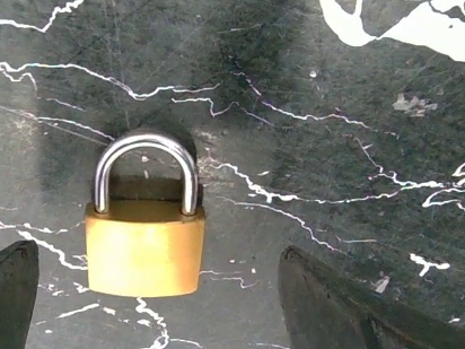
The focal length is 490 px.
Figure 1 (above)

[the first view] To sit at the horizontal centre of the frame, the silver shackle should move right.
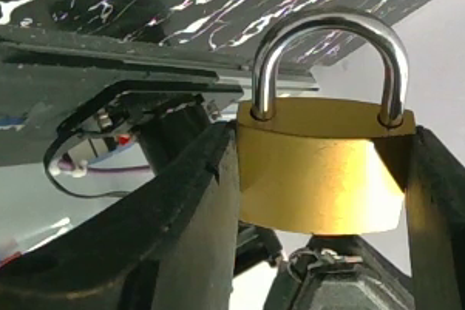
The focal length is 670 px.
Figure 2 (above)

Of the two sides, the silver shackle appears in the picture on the right.
